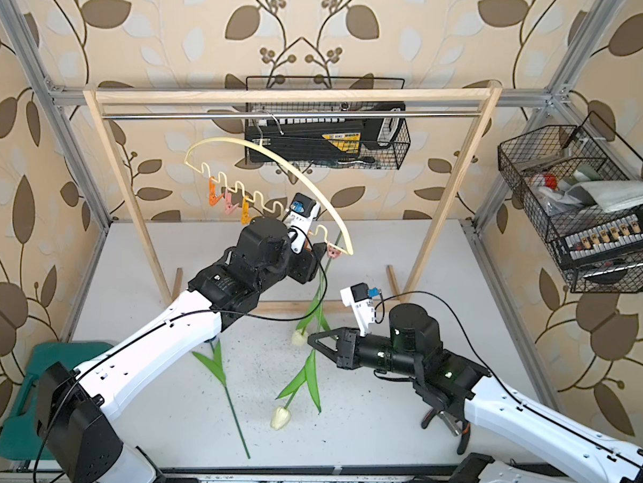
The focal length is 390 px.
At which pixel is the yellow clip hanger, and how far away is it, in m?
(217, 183), 0.796 m
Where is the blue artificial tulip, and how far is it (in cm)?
(215, 362), 92.5 cm
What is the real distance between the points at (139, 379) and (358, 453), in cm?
55.5
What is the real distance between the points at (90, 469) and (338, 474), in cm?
53.8
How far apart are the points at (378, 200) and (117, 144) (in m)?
0.766
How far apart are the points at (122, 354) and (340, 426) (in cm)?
56.2
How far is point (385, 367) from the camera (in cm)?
64.6
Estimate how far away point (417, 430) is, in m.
0.839
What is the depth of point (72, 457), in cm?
42.2
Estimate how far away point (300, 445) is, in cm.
82.5
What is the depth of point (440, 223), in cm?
76.6
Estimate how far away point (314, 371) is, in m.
0.725
